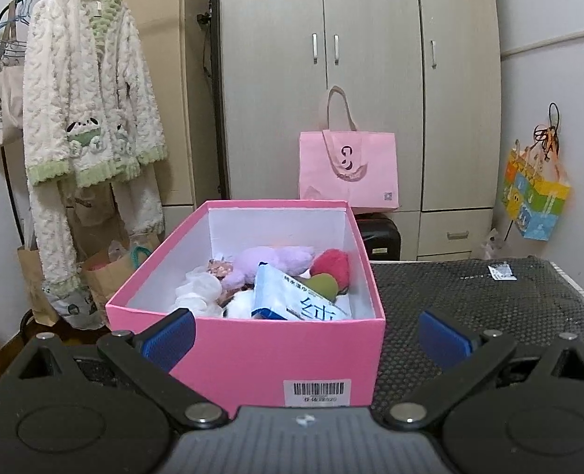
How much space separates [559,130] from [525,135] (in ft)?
0.692

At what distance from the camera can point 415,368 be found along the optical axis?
0.316m

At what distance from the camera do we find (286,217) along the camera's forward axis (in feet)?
1.609

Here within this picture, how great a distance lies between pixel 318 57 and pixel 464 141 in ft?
2.027

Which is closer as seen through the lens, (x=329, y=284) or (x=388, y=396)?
(x=388, y=396)

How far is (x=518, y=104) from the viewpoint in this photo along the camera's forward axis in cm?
102.8

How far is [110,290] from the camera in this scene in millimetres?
1047

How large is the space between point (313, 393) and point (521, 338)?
0.265 metres

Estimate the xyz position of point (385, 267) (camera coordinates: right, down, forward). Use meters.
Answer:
(0.145, 0.047, 0.530)

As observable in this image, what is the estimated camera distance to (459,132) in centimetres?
115.5

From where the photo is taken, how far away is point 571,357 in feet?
0.232

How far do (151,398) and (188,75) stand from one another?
135.7 centimetres

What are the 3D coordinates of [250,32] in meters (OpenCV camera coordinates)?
(-0.143, -0.683, 1.021)

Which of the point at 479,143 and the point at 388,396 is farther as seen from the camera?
the point at 479,143

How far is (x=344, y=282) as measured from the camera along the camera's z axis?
0.441m

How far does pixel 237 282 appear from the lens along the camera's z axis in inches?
15.70

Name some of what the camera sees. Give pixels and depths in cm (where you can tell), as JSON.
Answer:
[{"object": "purple plush", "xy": [269, 259]}, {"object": "black mat", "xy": [486, 316], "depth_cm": 38.4}, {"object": "fluffy robe", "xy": [83, 100], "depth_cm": 81.3}, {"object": "blue-white tissue pack", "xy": [294, 301], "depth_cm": 31.9}, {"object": "pink box", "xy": [252, 349], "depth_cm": 22.8}]

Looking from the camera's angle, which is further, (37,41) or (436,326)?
(37,41)
